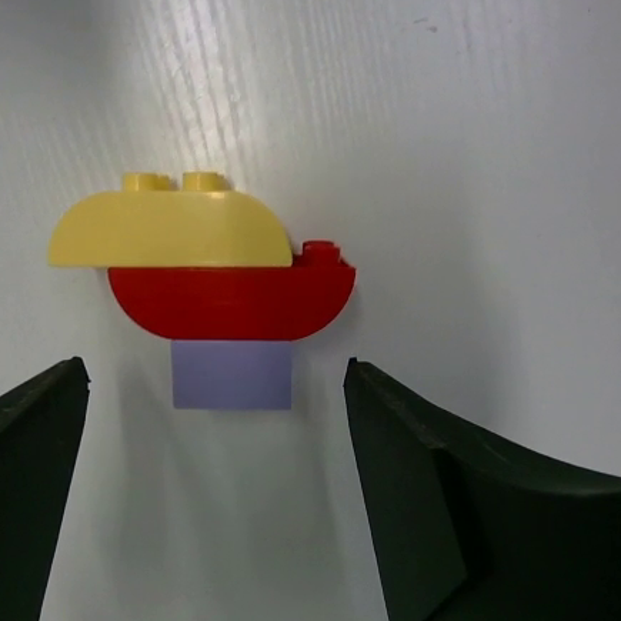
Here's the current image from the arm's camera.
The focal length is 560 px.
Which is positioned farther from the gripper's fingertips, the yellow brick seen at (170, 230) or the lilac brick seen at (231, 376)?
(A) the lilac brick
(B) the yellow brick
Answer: (B) the yellow brick
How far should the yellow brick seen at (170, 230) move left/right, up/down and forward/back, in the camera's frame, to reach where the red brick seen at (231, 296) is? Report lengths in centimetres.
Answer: Right: 1.6cm, then down: 1.7cm, then forward: 0.2cm.
